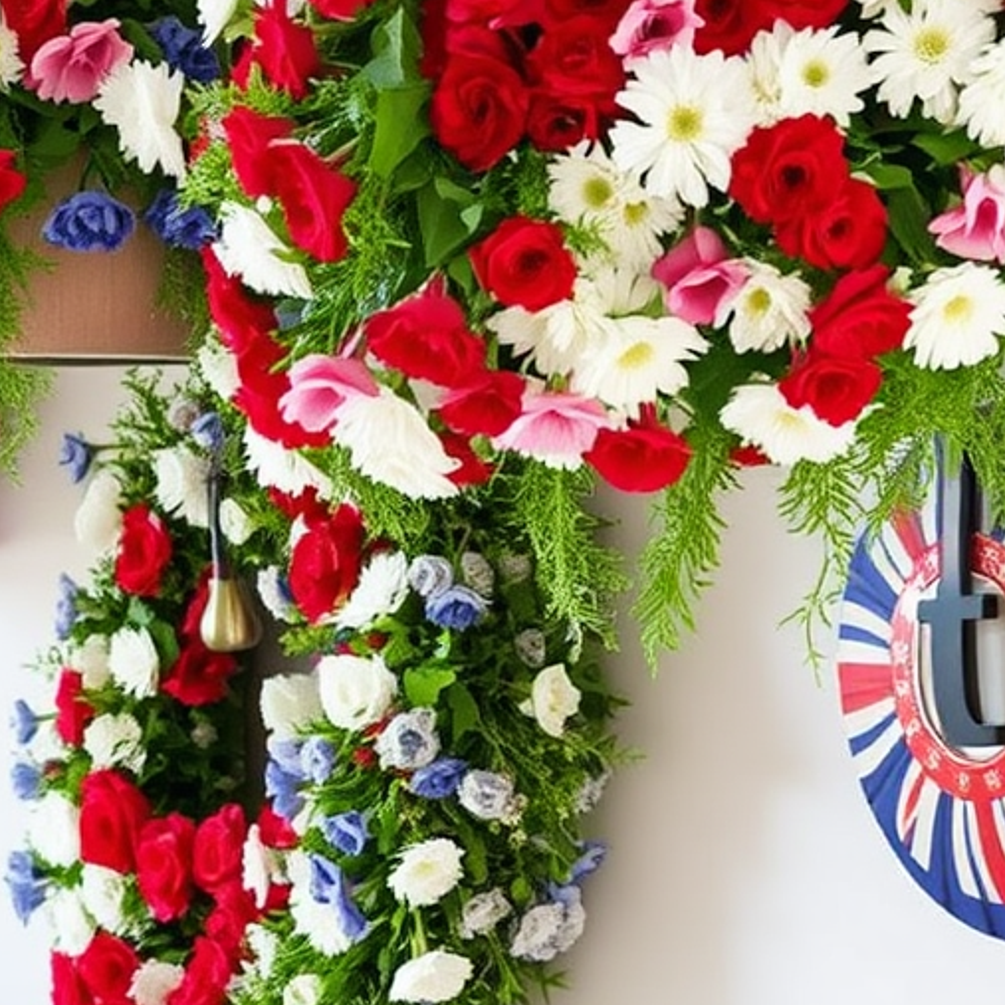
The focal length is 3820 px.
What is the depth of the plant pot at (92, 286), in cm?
253.7
